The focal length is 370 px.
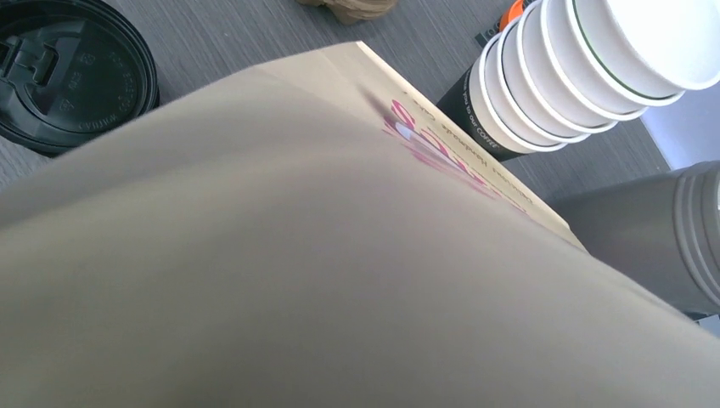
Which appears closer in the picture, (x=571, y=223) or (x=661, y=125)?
(x=571, y=223)

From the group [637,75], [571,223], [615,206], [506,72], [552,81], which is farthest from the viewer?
[571,223]

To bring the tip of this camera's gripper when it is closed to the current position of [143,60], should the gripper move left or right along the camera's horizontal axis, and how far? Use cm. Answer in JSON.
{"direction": "left", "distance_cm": 12.6}

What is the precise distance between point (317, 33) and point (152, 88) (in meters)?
0.161

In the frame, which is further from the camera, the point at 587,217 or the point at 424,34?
the point at 424,34

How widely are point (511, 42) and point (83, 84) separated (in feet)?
0.821

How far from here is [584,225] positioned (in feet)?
0.976

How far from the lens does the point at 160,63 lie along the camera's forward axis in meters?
0.276

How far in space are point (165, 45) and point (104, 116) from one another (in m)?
0.097

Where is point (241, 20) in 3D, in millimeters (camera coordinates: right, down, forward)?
(-95, -157, 305)

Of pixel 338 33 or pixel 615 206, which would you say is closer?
pixel 615 206

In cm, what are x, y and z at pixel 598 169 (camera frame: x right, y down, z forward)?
(27.5, -4.4, 41.3)

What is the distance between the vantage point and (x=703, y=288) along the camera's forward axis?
0.228 meters

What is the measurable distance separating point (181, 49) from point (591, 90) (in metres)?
0.281

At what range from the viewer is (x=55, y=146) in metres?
0.200

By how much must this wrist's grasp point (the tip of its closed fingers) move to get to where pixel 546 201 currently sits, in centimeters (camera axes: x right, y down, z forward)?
(20.0, -2.6, 22.8)

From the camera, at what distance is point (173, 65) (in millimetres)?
279

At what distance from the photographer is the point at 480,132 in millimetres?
253

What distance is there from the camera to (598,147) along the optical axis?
16.55 inches

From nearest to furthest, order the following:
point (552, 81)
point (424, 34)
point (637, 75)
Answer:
point (637, 75) < point (552, 81) < point (424, 34)

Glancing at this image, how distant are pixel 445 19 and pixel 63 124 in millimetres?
346

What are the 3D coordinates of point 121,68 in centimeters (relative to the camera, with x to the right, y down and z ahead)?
(-14.1, -8.5, 21.9)

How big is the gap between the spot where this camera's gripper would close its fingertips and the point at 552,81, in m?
0.144

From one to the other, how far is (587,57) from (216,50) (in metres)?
0.258

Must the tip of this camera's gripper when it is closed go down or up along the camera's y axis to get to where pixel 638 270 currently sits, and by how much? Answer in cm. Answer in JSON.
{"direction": "down", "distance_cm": 2.6}

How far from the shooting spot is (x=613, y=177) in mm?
419

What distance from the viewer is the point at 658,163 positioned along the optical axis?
1.479 ft
